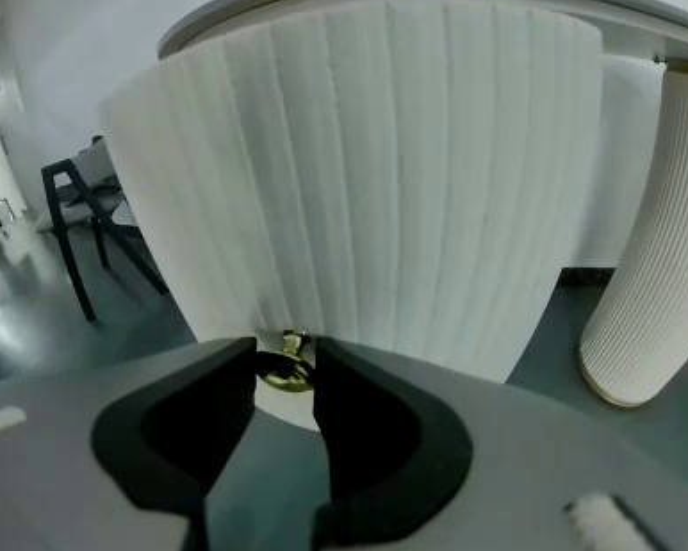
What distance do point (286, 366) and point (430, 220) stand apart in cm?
8.1

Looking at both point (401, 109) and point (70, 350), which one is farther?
point (70, 350)

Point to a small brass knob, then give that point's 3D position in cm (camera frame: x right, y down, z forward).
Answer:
(284,366), at (-2.4, 3.9, 11.2)

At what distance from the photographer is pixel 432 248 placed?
0.327 feet

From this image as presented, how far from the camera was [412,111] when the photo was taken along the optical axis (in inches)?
2.76

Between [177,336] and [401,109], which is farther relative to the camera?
[177,336]

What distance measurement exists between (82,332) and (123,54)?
3.871 feet

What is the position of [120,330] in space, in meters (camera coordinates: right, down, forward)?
(-0.810, 0.257, 0.810)

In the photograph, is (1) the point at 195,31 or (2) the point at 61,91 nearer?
(1) the point at 195,31

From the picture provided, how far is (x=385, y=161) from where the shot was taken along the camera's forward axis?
0.259 ft

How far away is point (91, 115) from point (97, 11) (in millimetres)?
545

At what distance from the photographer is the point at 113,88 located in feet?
2.341

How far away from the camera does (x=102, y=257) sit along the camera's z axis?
3.418 feet

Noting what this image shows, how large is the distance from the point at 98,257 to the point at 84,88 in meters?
0.942

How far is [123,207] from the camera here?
1.194m

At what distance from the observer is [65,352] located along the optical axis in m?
0.705

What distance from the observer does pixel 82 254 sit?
112.3 centimetres

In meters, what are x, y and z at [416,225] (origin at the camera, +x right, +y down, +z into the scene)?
(0.026, -0.017, 0.093)
